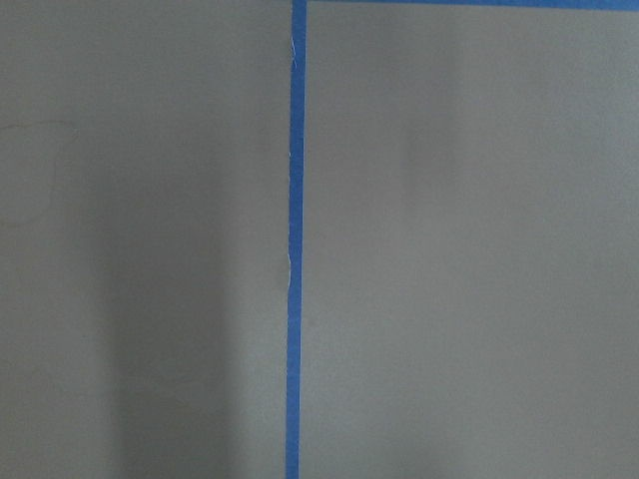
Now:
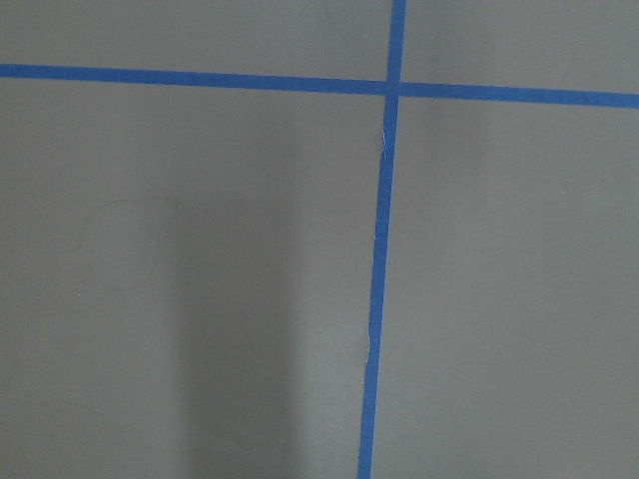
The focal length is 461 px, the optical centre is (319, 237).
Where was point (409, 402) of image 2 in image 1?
[335, 325]
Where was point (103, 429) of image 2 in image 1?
[12, 377]
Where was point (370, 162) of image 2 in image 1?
[281, 73]
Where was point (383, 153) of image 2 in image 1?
[294, 62]
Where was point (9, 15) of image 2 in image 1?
out of view
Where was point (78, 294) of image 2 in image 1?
out of view
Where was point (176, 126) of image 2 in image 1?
[66, 40]
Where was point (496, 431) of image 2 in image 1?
[424, 348]
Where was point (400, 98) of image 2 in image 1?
[309, 2]
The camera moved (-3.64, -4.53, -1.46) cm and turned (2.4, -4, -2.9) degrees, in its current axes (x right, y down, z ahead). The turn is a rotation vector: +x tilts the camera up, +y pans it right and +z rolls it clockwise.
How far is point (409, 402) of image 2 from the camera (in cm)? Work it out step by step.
Same point in image 1: (335, 325)
Lens distortion: small
Without the rotation = (335, 325) rotated by (-2.4, 4, 2.9) degrees = (363, 347)
Parallax in y = 347 − 402 = -55 px
Pixels from centre = 347 − 237 = 110 px
Depth = (focal length × move down − pixels from centre × move ahead) / parallax = (461 × (-4.53) − 110 × (-1.46)) / (-55) = (-2088.33 − (-160.6)) / (-55) = -1927.73 / (-55) = 35.0 cm
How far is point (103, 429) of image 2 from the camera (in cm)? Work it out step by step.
Same point in image 1: (12, 377)
Lens distortion: small
Without the rotation = (12, 377) rotated by (-2.4, 4, 2.9) degrees = (46, 377)
Parallax in x = 46 − 103 = -57 px
Pixels from centre = 46 − 319 = -273 px
Depth = (focal length × move right − pixels from centre × move ahead) / parallax = (461 × (-3.64) − (-273) × (-1.46)) / (-57) = (-1678.04 − 398.58) / (-57) = -2076.62 / (-57) = 36.4 cm
